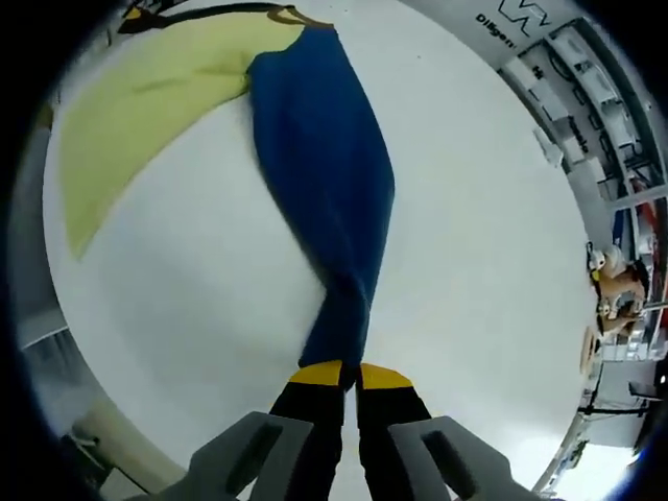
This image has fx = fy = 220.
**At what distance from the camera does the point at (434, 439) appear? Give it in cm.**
5

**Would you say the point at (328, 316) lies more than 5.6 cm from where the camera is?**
yes

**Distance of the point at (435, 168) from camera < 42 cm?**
yes

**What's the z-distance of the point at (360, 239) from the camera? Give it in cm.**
14

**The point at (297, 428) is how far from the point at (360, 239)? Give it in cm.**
11

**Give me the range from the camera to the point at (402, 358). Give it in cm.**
16

